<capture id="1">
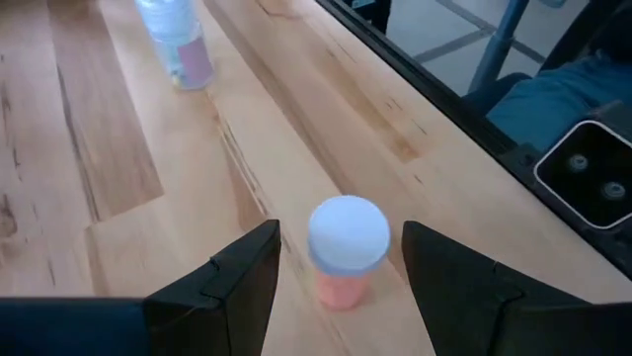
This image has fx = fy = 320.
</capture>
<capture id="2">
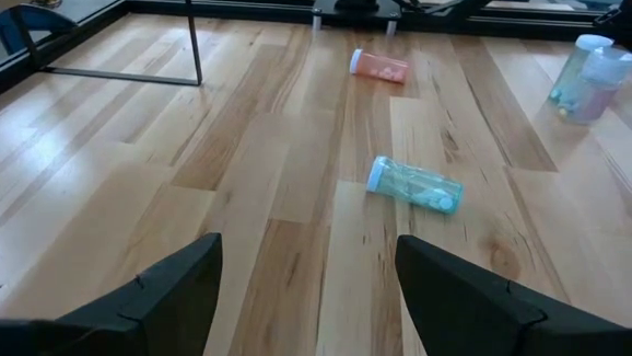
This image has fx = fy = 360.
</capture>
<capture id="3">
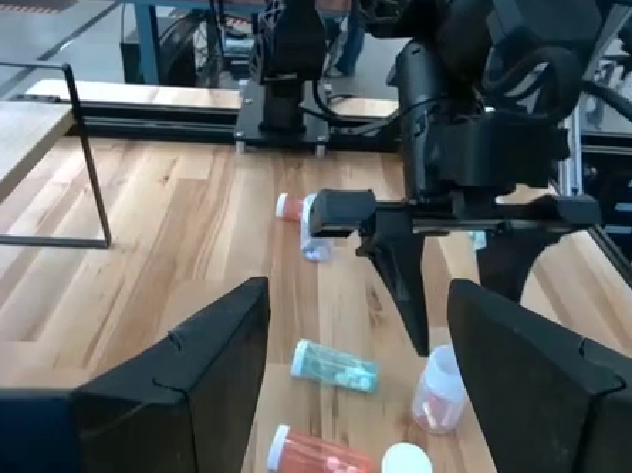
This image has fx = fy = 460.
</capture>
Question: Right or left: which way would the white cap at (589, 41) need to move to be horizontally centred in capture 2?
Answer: Left

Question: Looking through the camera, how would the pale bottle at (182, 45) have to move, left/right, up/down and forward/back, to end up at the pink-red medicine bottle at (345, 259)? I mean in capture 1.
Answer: Right: 9 cm; down: 11 cm; back: 11 cm

